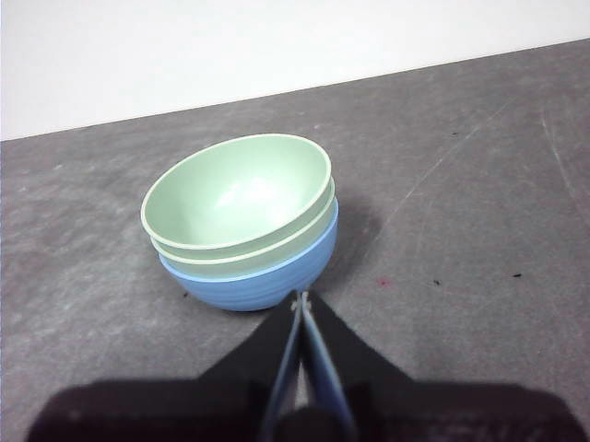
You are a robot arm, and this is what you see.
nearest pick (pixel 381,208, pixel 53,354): Pixel 53,354
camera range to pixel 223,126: 66.8 centimetres
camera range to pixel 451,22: 66.1 centimetres
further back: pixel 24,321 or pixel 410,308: Pixel 24,321
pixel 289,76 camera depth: 73.9 centimetres
